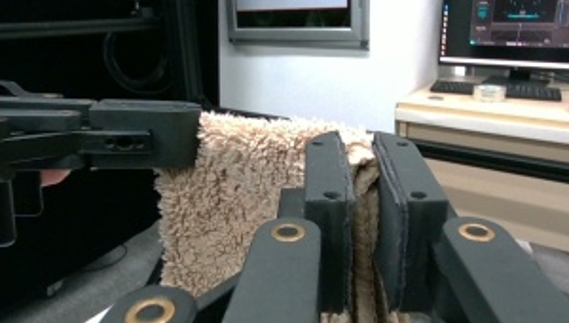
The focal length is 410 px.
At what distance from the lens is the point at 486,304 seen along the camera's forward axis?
5.2cm

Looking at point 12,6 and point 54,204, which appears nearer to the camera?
point 12,6

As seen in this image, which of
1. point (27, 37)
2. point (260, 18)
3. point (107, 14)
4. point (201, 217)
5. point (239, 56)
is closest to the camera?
point (201, 217)

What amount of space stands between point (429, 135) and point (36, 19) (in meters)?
1.256

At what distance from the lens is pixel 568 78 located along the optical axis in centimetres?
148.2

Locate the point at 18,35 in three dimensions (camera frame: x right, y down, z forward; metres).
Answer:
(-0.720, -0.344, 1.161)

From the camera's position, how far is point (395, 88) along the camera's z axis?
135.5cm

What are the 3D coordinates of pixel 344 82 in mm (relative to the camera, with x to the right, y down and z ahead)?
(218, -285, 1464)

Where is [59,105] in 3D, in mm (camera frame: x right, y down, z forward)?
(-90, -23, 173)

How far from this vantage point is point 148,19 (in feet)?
4.757

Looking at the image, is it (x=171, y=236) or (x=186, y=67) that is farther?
(x=186, y=67)

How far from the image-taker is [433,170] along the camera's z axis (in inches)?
55.49

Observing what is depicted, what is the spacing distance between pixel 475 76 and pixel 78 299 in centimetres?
182.5

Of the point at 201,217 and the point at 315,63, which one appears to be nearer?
the point at 201,217

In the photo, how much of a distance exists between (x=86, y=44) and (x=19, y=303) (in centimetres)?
96.5

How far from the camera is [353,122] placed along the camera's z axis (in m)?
1.487

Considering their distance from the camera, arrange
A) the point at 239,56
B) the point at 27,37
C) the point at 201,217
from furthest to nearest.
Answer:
1. the point at 239,56
2. the point at 27,37
3. the point at 201,217

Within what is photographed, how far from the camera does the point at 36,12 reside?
125.0 cm

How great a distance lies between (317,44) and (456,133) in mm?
584

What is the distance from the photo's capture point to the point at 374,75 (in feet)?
4.547

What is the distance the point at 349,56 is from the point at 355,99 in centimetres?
15.5

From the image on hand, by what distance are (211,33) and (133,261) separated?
3.505ft

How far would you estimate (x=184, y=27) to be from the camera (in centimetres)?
145.9
